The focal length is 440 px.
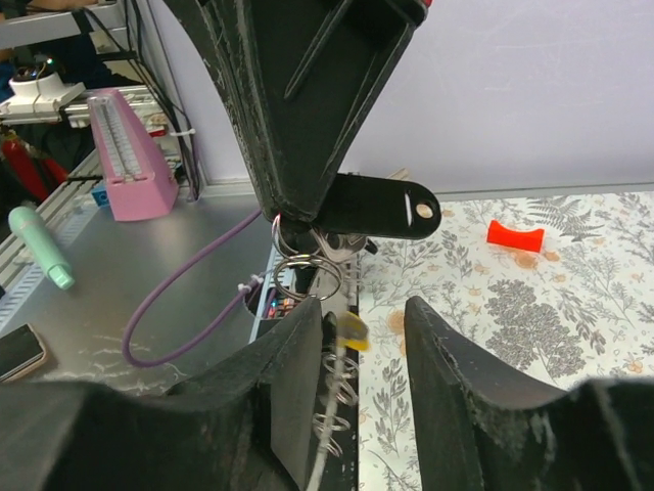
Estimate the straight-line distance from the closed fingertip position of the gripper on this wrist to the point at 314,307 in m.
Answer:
0.024

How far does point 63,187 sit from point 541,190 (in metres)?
0.901

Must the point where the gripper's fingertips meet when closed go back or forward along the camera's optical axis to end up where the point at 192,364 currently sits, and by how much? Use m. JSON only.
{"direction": "forward", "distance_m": 0.374}

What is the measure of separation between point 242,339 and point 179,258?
208mm

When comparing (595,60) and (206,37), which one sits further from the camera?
(595,60)

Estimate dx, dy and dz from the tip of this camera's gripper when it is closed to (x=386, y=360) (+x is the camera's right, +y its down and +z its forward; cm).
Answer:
(5.6, 11.0, 34.6)

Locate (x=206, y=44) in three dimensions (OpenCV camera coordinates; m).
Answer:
(-0.038, -0.065, 0.146)

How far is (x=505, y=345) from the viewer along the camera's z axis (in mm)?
488

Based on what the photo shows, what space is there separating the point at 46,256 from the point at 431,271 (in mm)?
556

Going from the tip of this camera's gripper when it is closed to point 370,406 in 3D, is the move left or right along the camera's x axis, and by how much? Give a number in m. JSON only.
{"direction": "right", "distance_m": 0.033}

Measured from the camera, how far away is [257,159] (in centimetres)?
13.6

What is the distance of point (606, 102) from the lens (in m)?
0.701

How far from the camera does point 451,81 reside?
2.312 ft

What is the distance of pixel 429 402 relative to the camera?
87 mm

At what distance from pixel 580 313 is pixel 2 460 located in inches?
22.96

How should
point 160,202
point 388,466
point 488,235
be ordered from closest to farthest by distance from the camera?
1. point 388,466
2. point 488,235
3. point 160,202

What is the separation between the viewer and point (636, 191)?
2.252 feet

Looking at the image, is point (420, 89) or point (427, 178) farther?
point (427, 178)

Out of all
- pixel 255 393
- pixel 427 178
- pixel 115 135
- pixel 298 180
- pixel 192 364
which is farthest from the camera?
pixel 427 178

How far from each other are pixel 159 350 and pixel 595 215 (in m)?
0.648

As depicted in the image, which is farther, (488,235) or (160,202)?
(160,202)

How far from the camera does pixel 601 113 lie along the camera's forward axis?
2.340ft

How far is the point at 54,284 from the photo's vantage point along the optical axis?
26.33 inches

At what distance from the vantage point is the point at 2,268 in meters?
0.714

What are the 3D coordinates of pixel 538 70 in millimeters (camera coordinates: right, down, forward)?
(337, -281, 680)

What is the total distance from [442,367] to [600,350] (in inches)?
19.13

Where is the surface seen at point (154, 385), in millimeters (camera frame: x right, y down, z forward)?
(-191, 156, 507)
